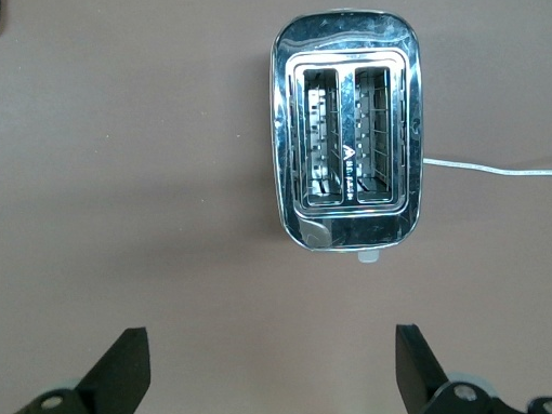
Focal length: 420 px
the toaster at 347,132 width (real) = 6.1 inches
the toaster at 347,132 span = 9.7 inches
